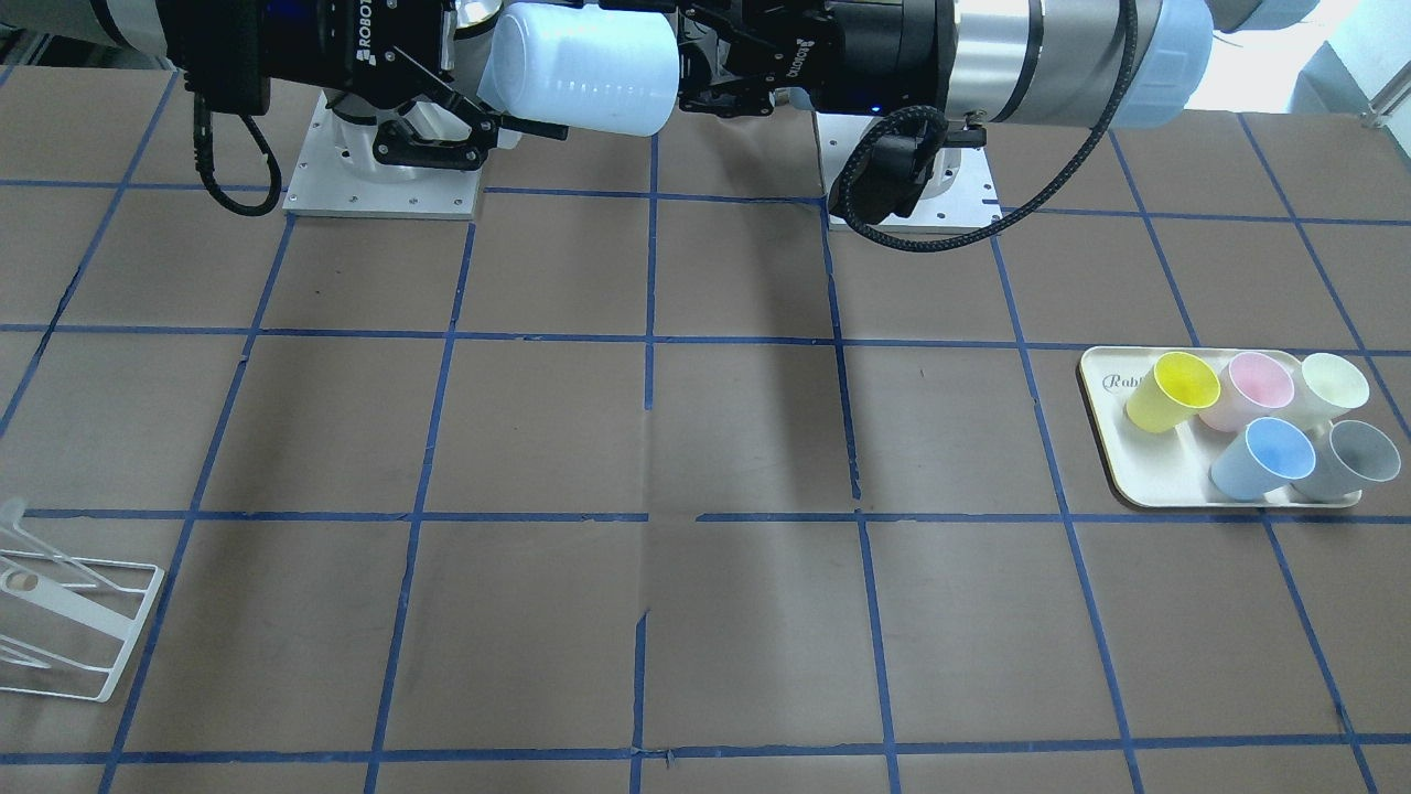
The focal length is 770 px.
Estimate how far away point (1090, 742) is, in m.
0.76
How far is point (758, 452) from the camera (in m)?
0.90
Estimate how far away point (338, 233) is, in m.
1.03
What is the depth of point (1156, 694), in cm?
78.1
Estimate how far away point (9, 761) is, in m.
0.70
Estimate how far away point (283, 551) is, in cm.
81.2
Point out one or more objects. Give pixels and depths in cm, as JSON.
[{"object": "pink plastic cup", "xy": [1251, 385], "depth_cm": 91.9}, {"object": "cream white plastic cup", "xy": [1326, 387], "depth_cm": 92.0}, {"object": "white wire cup rack", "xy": [67, 626], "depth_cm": 76.1}, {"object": "yellow plastic cup", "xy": [1177, 385], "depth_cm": 92.0}, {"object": "blue plastic cup on tray", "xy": [1268, 453], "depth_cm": 87.1}, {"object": "grey plastic cup", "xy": [1350, 460], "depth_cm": 86.6}]
